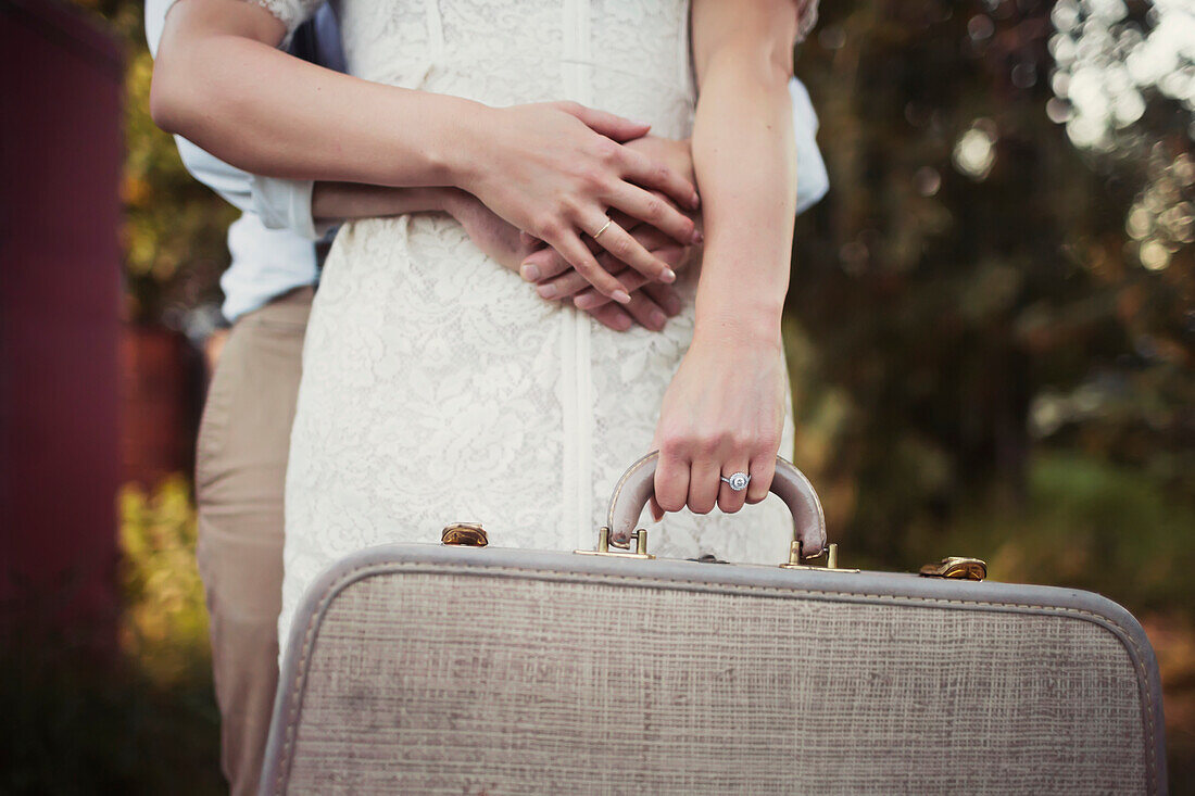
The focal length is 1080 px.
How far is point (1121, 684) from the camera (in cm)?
70.8
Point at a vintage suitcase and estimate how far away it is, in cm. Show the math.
Location: (705, 672)
Edges: (289, 665), (1157, 686)
Apparent size = sqrt((1157 - 289)^2 + (686 - 665)^2) = 868 px
Actual size ≈ 54.0 cm
Distance from the camera = focal length * actual size / apparent size = 1080 * 54.0 / 868 = 67.2 cm
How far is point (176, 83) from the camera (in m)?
0.780
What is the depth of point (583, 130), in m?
0.751
